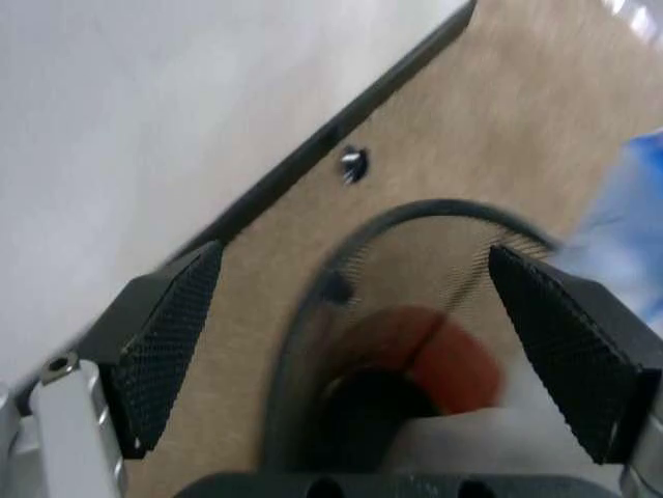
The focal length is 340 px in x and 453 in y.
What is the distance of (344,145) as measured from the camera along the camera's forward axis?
0.565 m

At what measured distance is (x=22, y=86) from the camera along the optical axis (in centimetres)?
21.4

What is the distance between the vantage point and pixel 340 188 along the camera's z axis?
539 millimetres

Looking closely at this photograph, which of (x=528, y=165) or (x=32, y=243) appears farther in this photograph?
(x=528, y=165)

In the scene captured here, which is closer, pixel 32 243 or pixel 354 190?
pixel 32 243

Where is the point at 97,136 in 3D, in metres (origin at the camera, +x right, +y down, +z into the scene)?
(-0.182, -0.069, 0.266)

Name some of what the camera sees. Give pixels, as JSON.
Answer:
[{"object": "trash bin", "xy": [310, 343]}]

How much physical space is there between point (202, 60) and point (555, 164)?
598 mm

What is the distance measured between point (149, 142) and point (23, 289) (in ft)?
0.474

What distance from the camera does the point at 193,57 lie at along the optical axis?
11.41 inches

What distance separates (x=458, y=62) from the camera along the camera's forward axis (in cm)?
66.7

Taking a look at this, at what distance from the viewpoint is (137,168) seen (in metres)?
0.311

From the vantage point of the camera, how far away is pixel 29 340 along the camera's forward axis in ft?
1.080

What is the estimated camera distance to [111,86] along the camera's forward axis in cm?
25.3

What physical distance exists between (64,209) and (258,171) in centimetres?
22.4

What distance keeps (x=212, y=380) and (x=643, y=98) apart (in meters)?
0.890

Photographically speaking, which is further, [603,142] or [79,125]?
[603,142]

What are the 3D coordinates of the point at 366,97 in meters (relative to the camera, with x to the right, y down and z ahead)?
(0.064, -0.190, 0.552)
